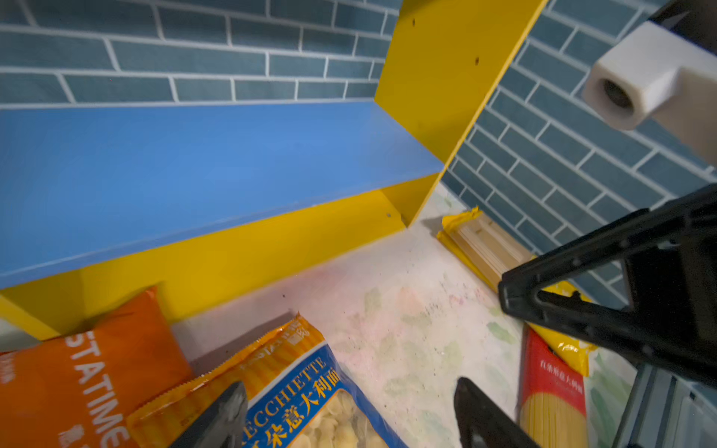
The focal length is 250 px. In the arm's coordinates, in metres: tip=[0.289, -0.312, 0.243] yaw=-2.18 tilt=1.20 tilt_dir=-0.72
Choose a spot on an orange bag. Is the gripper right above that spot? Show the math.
Orange bag: at (78, 381)
Spot straight below the gripper: (308, 429)
Offset right in the image: about -0.175 m
Offset up in the image: about 0.035 m
Image right, in the arm's axes = (cos(yaw), sin(yaw)) = (cos(-2.18), sin(-2.18)) = (-0.572, -0.820)
Image up, in the arm's axes = (-sin(yaw), cos(yaw)) = (0.820, -0.572)
Move = offset right * image right + offset up * image up = -0.175 * (-0.572, -0.820) + 0.035 * (0.820, -0.572) = (0.129, 0.123) m
New position = tip + move = (0.289, -0.312) + (0.129, 0.123) = (0.418, -0.189) m
Length of the move = sqrt(0.129^2 + 0.123^2) = 0.178 m
Lined up (within 0.02 m)? 0.178 >= 0.02, so no
